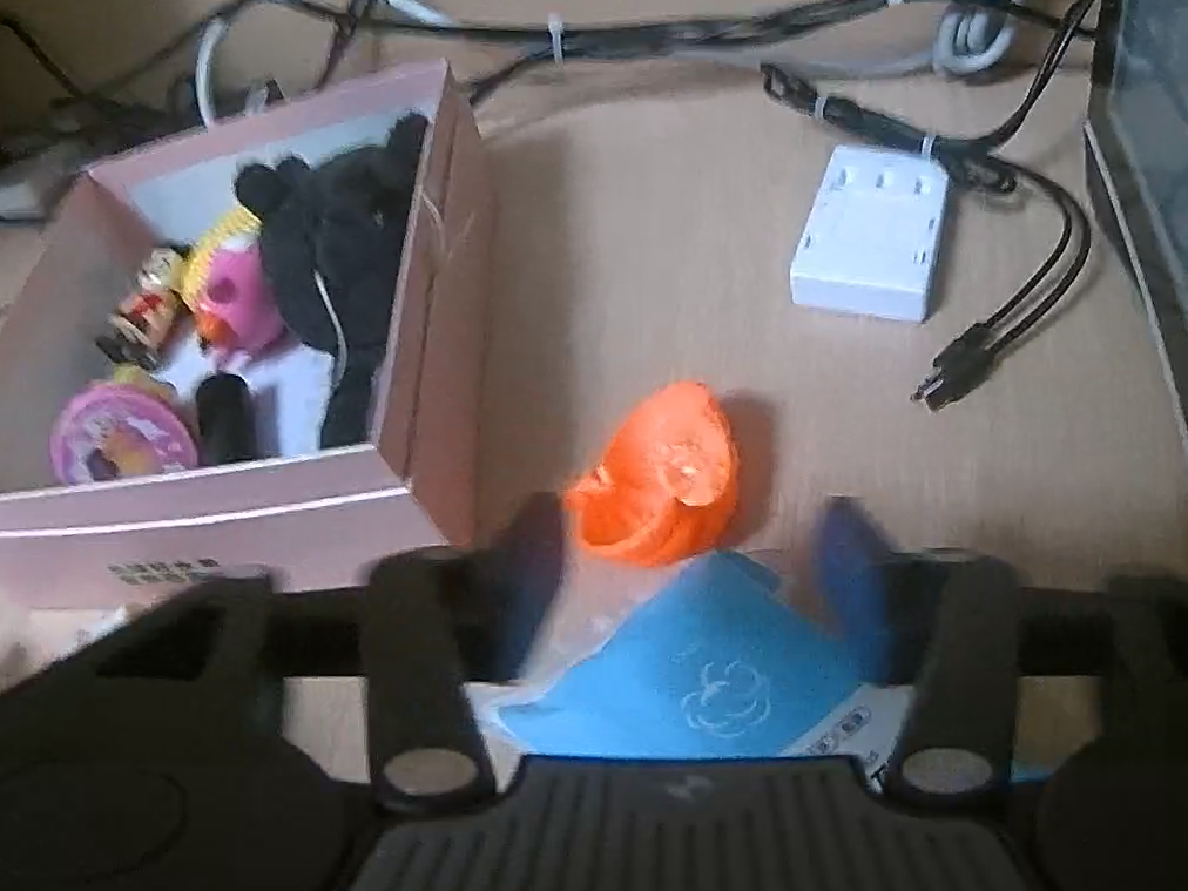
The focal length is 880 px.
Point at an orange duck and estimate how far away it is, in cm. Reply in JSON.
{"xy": [660, 472], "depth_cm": 23.6}
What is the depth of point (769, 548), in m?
0.24
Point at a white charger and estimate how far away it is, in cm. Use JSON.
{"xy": [871, 231], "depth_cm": 30.1}
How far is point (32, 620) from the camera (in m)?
0.25
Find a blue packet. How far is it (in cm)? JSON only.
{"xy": [713, 677], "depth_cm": 17.4}
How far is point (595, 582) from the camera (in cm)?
24.0
